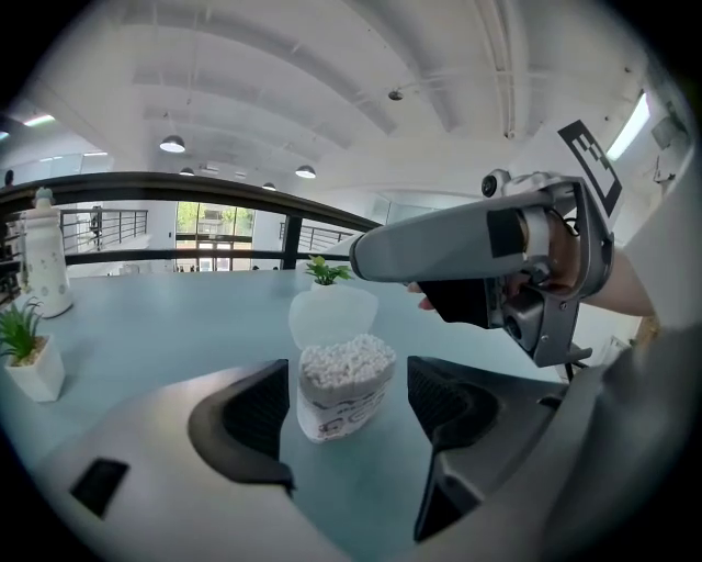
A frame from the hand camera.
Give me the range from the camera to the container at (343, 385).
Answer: 0.3 feet
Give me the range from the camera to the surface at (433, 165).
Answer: 8.9 feet
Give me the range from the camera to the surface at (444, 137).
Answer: 8.2 feet
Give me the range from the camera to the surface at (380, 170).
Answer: 11.5 feet
